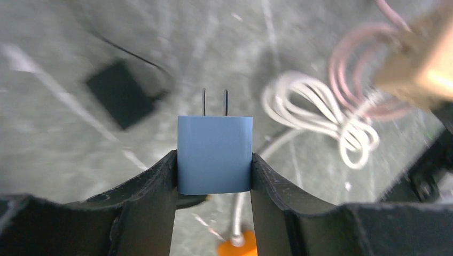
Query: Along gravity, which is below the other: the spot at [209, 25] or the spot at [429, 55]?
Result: The spot at [209, 25].
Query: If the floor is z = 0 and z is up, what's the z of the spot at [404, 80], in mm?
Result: 118 mm.
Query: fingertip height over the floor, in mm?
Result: 85 mm.
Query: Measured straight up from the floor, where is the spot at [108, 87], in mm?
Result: 26 mm.
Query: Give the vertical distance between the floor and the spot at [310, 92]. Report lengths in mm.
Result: 25 mm.
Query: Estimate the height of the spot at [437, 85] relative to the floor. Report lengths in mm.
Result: 135 mm.
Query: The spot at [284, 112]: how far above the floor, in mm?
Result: 17 mm.
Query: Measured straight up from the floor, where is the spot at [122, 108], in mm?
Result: 26 mm.
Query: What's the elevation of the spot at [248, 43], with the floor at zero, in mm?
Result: 0 mm.
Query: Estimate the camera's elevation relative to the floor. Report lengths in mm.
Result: 219 mm.
